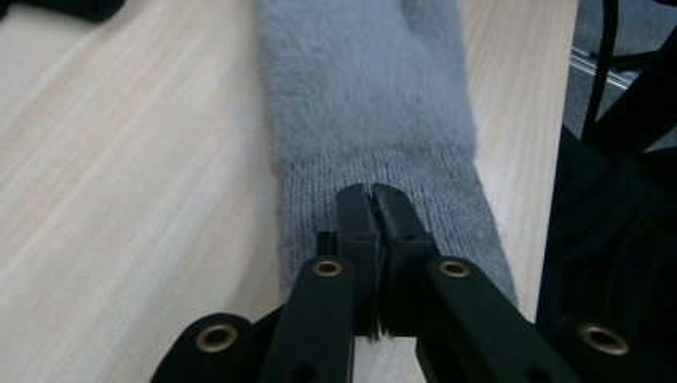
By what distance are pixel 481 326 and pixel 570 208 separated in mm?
290

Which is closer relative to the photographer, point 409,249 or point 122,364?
point 409,249

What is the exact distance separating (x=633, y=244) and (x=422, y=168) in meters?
0.228

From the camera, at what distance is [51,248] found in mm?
124

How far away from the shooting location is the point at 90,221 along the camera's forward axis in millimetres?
129

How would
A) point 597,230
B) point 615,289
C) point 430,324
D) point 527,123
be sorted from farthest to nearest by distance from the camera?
point 597,230, point 615,289, point 527,123, point 430,324

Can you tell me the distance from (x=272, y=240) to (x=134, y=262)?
0.050 metres

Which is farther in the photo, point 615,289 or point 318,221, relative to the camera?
point 615,289

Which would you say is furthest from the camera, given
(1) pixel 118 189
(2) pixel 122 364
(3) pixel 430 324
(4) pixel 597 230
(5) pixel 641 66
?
(5) pixel 641 66

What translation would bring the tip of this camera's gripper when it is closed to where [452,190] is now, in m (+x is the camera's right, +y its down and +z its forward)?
(0.033, -0.007, 0.018)

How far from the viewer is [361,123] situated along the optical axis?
0.148 meters

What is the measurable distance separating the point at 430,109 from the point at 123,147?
0.436ft

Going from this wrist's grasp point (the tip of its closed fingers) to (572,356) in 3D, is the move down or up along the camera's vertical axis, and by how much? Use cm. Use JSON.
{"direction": "down", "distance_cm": 1.9}

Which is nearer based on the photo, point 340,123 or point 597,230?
point 340,123

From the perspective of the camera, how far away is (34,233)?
125 millimetres

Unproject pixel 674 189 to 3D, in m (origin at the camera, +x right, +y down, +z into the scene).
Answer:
(0.281, -0.001, 0.286)

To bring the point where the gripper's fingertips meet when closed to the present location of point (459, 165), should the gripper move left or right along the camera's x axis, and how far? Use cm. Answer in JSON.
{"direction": "right", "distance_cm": 3.9}

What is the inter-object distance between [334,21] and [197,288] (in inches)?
5.36

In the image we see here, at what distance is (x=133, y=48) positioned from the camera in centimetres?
16.1

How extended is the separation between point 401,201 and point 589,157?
311mm

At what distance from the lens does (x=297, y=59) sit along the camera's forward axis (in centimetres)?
15.9

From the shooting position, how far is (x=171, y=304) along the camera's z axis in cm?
12.4

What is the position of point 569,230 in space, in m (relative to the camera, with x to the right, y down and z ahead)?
(0.187, 0.032, 0.276)

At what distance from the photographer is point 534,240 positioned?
0.518 feet

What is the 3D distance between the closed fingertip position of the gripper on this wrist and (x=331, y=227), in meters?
0.014

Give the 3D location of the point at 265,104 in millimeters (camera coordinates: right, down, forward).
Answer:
(-33, -40, 161)

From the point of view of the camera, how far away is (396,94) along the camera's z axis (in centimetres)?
15.8
